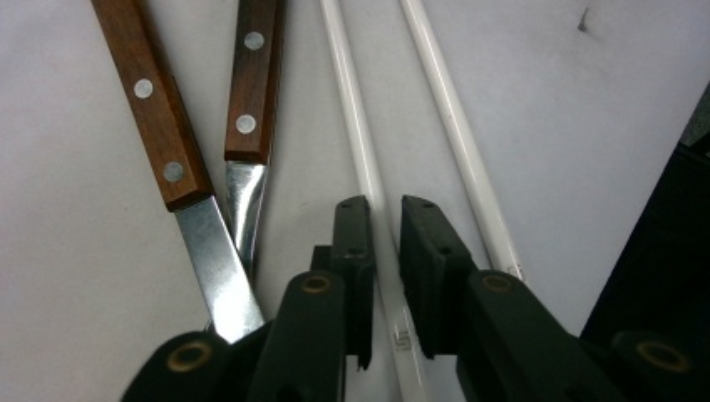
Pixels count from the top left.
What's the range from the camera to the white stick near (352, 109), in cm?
Depth: 11.8 centimetres.
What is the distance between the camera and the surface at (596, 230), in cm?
Roughly 11.5 centimetres from the viewpoint.
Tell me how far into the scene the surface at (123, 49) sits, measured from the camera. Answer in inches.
It's roughly 4.4 inches from the lens.
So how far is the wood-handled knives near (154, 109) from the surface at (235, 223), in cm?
Approximately 4.1 centimetres.
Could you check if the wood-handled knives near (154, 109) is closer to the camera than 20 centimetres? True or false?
true
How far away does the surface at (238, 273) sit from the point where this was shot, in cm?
Its depth is about 10.3 centimetres.
